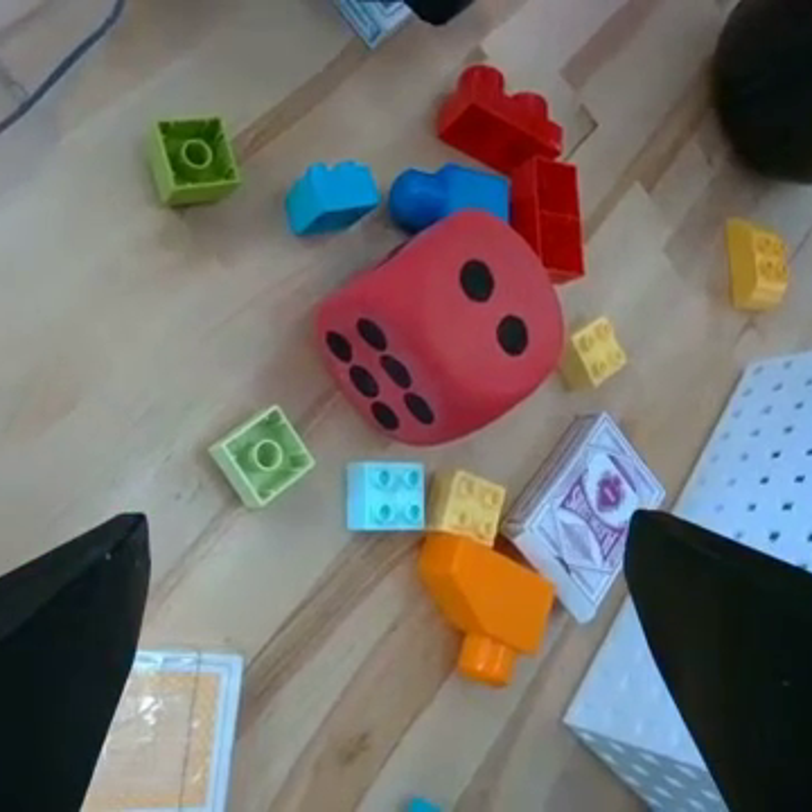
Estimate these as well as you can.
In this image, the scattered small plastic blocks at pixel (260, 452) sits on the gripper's left.
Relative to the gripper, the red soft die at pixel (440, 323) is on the right.
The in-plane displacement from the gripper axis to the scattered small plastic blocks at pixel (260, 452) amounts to 0.041 m to the left and 0.070 m down.
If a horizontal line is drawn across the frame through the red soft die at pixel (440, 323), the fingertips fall below it.
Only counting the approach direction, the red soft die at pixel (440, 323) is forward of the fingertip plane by 0.189 m.
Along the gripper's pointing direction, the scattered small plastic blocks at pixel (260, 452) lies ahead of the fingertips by 0.199 m.
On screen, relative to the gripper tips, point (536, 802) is lower.
